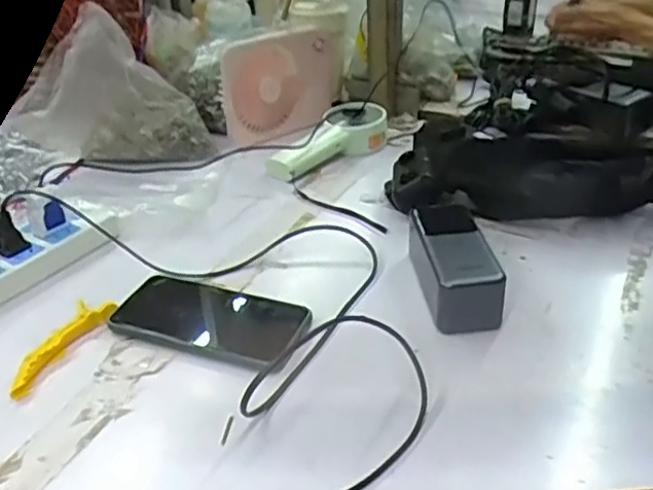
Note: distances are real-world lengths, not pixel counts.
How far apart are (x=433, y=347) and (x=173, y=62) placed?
2.093ft

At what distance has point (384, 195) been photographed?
2.378ft

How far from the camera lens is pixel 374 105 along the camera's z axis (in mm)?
851

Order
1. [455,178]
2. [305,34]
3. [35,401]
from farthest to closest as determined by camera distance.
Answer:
[305,34], [455,178], [35,401]

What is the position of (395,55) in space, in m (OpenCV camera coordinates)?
(0.091, -0.251, 0.884)

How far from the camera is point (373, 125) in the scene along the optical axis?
2.713ft

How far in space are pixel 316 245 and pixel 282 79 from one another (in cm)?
31.1

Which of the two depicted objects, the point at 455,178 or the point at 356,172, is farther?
the point at 356,172

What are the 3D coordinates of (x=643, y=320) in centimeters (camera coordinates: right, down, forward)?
(25.7, 6.1, 54.0)

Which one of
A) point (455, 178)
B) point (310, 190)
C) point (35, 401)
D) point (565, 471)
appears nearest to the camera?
point (565, 471)

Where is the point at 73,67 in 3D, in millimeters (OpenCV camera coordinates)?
(-297, -208, 784)

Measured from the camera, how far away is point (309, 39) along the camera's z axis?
853 millimetres

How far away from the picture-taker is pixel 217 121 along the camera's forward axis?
876 millimetres

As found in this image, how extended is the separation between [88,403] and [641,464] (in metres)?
0.383

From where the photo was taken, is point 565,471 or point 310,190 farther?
point 310,190

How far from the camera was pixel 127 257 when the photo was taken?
0.603 m

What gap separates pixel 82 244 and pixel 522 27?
0.813 meters

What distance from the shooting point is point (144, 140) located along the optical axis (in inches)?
31.93

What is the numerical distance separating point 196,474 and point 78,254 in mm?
261

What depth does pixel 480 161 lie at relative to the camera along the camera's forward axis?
30.85 inches

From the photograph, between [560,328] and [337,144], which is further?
[337,144]

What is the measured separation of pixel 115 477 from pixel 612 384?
0.351 m

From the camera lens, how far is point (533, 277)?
1.943 ft
